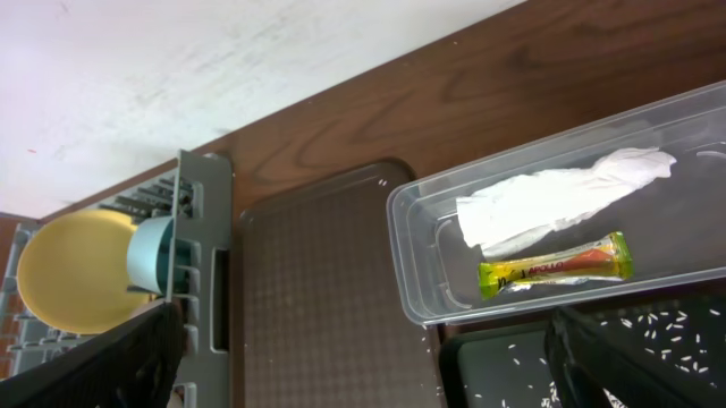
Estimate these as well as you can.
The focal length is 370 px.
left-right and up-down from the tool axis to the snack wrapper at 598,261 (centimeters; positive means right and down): [21.7, 11.7]
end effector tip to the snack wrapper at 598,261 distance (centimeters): 32.5
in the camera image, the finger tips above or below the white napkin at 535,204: below
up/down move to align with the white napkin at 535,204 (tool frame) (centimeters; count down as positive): 8.2
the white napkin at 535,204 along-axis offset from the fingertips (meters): 0.261
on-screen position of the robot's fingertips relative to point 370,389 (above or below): above
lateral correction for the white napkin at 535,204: right
